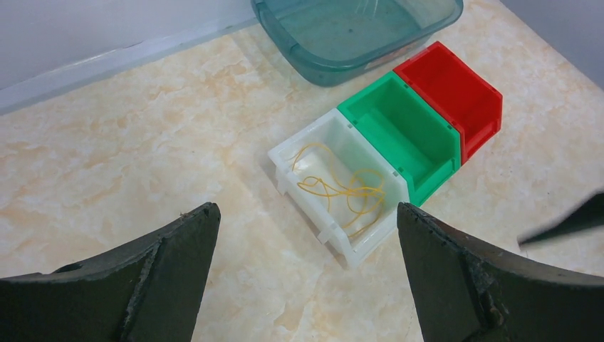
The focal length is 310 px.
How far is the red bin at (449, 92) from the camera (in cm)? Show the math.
Real size ≈ 17.9 cm
Edges: (424, 50), (489, 139)
Size in the image = √((489 - 424)² + (139 - 50)²) = 110 px
Depth = focal length · real size / size in the image = 310 · 17.9 / 110 = 50.4 cm
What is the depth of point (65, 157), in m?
0.430
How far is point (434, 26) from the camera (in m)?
0.528
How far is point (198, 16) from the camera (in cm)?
54.3
